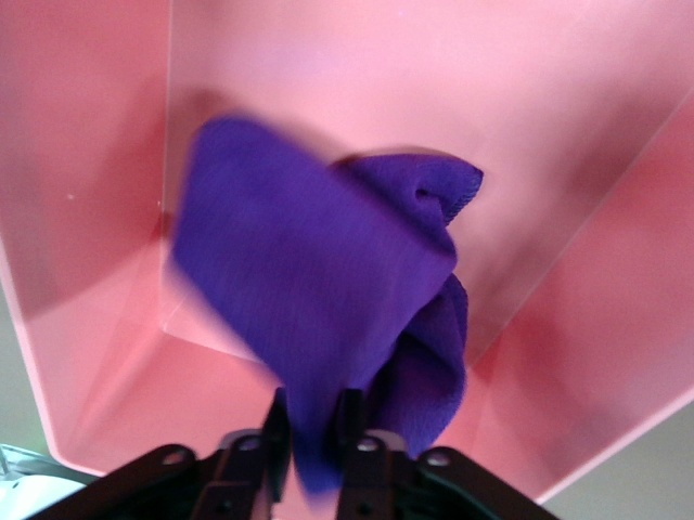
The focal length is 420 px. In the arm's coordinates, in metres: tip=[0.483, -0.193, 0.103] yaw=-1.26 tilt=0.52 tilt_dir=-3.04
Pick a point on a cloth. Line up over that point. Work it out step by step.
Cloth: pixel (326, 282)
Where the gripper would land: (322, 414)
Offset right in the picture ≈ -0.002 m
Offset up in the picture ≈ 0.037 m
Picture right, in the arm's axes = (cos(yaw), sin(yaw)) = (cos(-1.26), sin(-1.26)) = (0.306, -0.952)
Picture up, in the arm's axes = (-sin(yaw), cos(yaw)) = (0.952, 0.306)
Move = offset right × picture right + offset up × picture up = -0.002 × (0.306, -0.952) + 0.037 × (0.952, 0.306) = (0.035, 0.013) m
Goal = tip + move = (0.483, -0.193) + (0.035, 0.013) = (0.518, -0.180) m
Distance to move = √(0.035² + 0.013²) = 0.037 m
Lined up before the move (within 0.02 m)? 0.037 ≥ 0.02, so no
